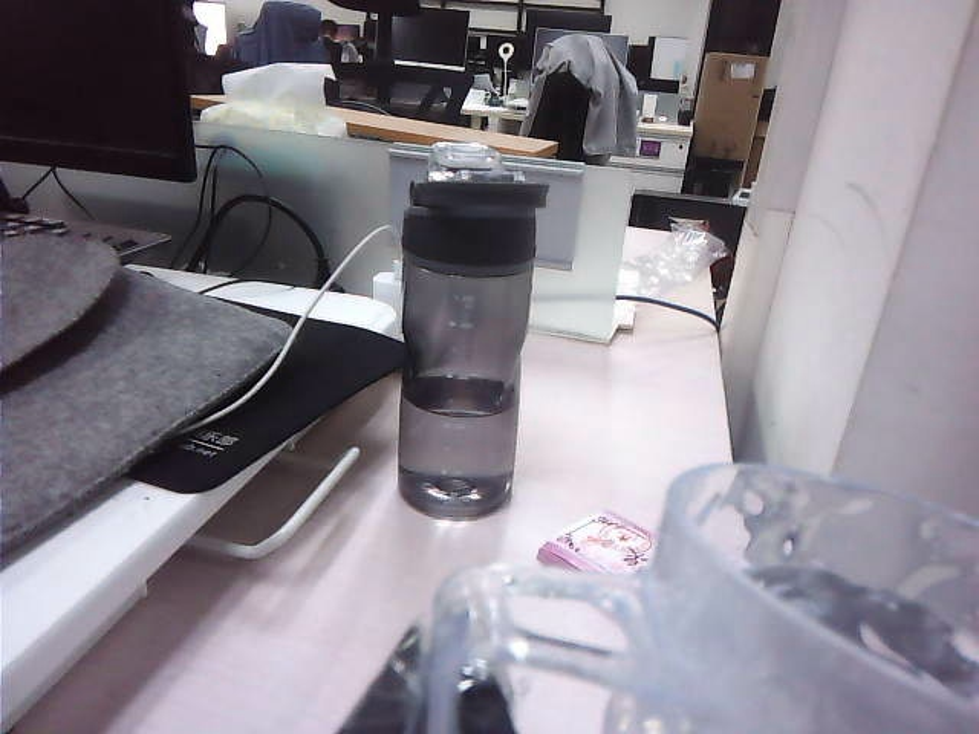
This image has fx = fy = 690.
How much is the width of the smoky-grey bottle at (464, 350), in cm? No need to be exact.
Probably around 6 cm.
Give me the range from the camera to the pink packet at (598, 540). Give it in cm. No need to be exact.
Approximately 38 cm.
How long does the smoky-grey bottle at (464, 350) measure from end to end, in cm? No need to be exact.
My estimate is 19 cm.
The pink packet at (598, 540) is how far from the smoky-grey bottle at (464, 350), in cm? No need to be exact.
The distance is about 13 cm.
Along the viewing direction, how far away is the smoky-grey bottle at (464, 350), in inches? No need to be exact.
Roughly 14 in.
